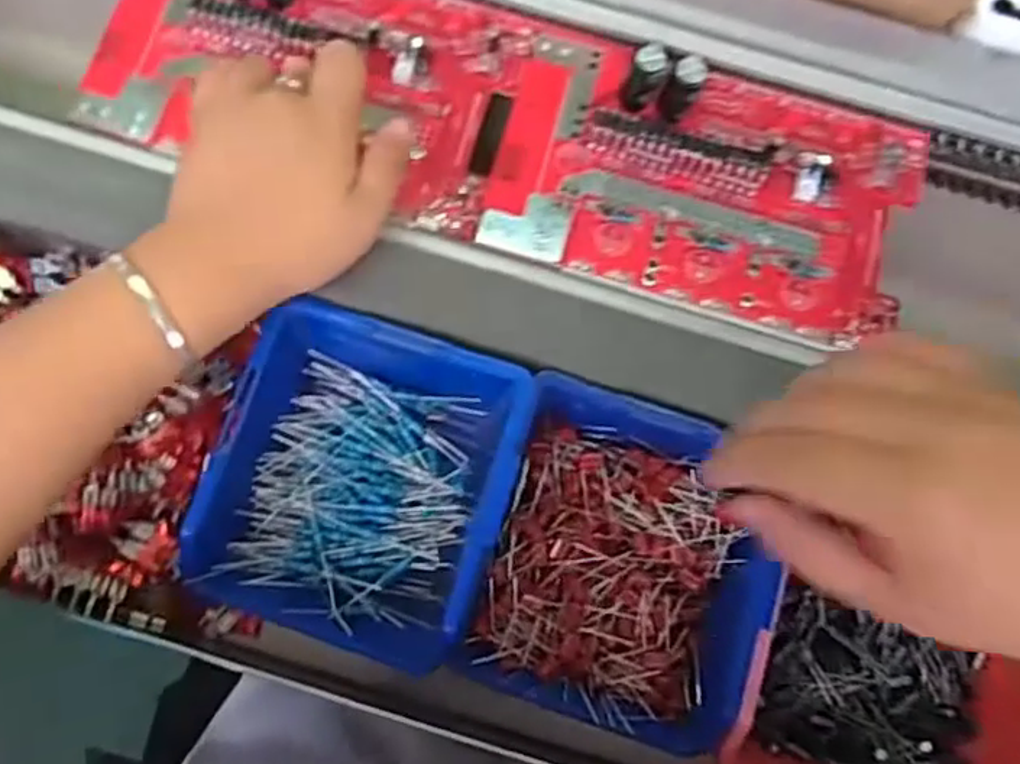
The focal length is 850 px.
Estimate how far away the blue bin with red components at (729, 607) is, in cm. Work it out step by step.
Opposite edges: (683, 412), (585, 723)
Physical span ≈ 13.8 cm
Span in the image = √((683 - 585)² + (723 - 412)²) = 326 px
Distance from the camera = focal length × physical span / span in the image = 850 × 13.8 / 326 = 36.0 cm
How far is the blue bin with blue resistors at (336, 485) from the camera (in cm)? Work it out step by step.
Opposite edges: (415, 331), (308, 636)
Physical span ≈ 14.0 cm
Span in the image = √((415 - 308)² + (636 - 331)²) = 323 px
Distance from the camera = focal length × physical span / span in the image = 850 × 14.0 / 323 = 36.8 cm
